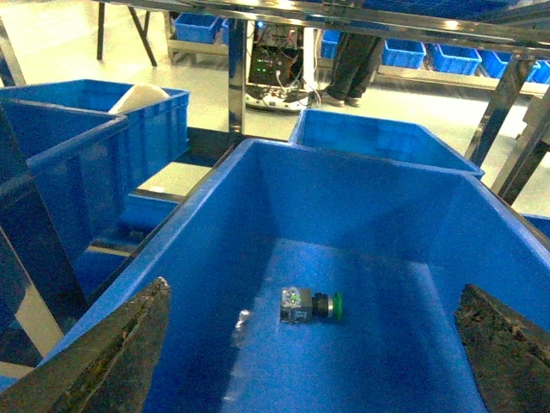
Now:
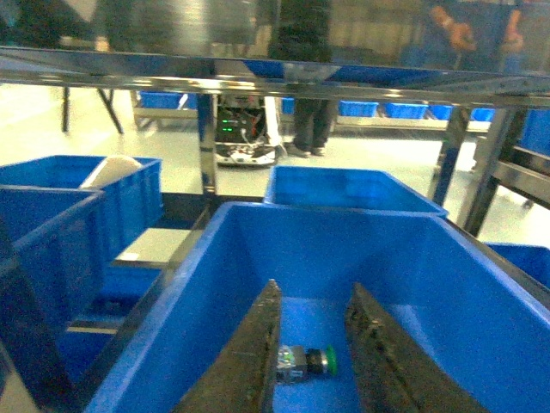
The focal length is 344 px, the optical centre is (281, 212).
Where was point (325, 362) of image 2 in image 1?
[331, 307]
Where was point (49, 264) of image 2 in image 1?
[69, 182]
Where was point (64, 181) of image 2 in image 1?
[93, 107]
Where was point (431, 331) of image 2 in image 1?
[445, 292]
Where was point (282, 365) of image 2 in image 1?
[288, 304]
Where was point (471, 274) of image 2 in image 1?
[498, 237]
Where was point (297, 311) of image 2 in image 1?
[310, 256]
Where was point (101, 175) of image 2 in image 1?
[128, 102]
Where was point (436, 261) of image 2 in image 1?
[462, 222]
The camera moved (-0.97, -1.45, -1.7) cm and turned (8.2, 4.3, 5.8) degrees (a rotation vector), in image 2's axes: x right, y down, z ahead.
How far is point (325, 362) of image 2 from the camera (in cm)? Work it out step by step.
Same point in image 1: (331, 307)
Lens distortion: small
Corrected for the turn = (331, 307) rotated by (-8.2, -4.3, -5.8) degrees = (319, 357)
Disparity in x = 319 - 325 = -6 px, too small to triangulate
Depth ≈ 43.6 cm
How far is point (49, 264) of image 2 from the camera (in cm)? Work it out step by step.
Same point in image 1: (69, 182)
Lens distortion: small
Corrected for the turn = (69, 182) rotated by (-8.2, -4.3, -5.8) degrees = (32, 255)
Disparity in x = 32 - 49 = -17 px
Pixels from centre = 32 - 281 = -249 px
Depth = (focal length × move right - pixels from centre × move ahead) / disparity = (344 × (-0.97) - (-249) × (-1.7)) / (-17) = (-333.68 - 423.3) / (-17) = -756.98 / (-17) = 44.5 cm
